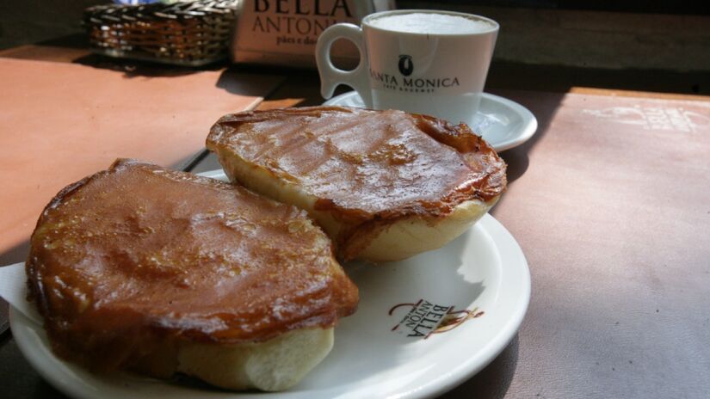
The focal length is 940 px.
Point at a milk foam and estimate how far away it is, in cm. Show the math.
Position in the image: (431, 24)
Edge pixels: (369, 21), (494, 26)
Span in the image = √((494 − 369)² + (26 − 21)²) = 125 px
Physical span ≈ 8.0 cm
Depth = focal length × physical span / span in the image = 940 × 8.0 / 125 = 60.2 cm
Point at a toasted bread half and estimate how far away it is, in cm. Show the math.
Position in the image: (186, 279)
Edge pixels: (31, 248), (351, 312)
Span in the image = √((351 − 31)² + (312 − 248)²) = 326 px
Physical span ≈ 13.1 cm
Depth = focal length × physical span / span in the image = 940 × 13.1 / 326 = 37.8 cm
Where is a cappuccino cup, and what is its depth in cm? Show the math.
Position in the image: (414, 61)
Edge pixels: (316, 59), (490, 63)
Span in the image = √((490 − 316)² + (63 − 59)²) = 174 px
Physical span ≈ 10.7 cm
Depth = focal length × physical span / span in the image = 940 × 10.7 / 174 = 57.8 cm
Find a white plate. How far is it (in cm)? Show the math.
Position in the image: (486, 120)
Edge pixels: (323, 103), (536, 127)
Span in the image = √((536 − 323)² + (127 − 103)²) = 214 px
Physical span ≈ 13.8 cm
Depth = focal length × physical span / span in the image = 940 × 13.8 / 214 = 60.6 cm
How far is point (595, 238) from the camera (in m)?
0.488
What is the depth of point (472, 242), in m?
0.444
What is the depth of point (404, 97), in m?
0.581
